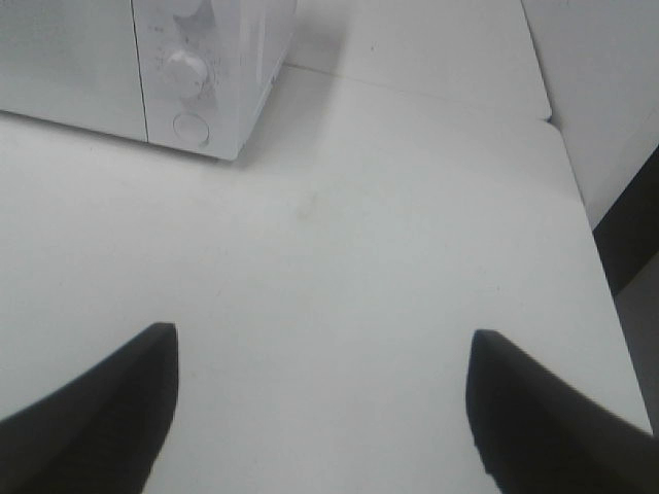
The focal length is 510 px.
Scanning the camera image from right to left, does the power knob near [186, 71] show up earlier than the gripper? Return JSON.

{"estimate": "no"}

Nudging the power knob so it sits nearer the image's vertical centre line means moving it which way, left or right? Return JSON.

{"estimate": "right"}

